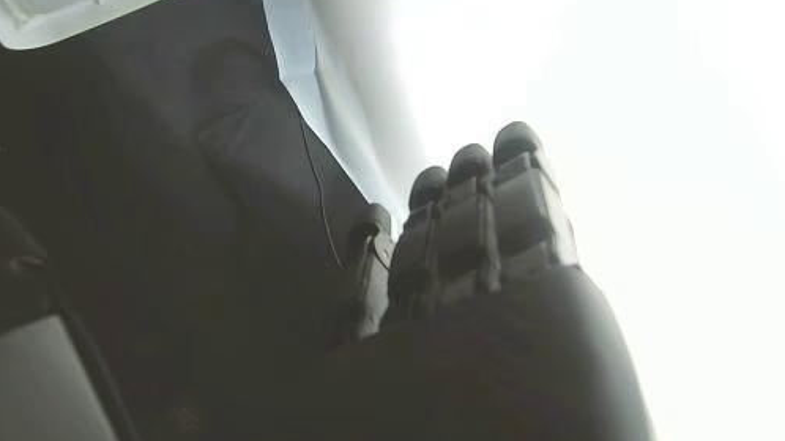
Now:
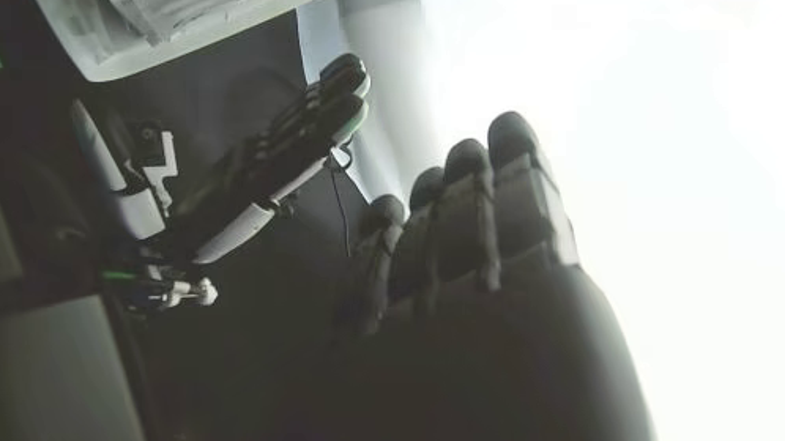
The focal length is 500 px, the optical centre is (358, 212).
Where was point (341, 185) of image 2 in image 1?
[312, 147]
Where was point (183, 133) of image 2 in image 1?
[150, 108]
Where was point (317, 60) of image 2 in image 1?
[282, 22]
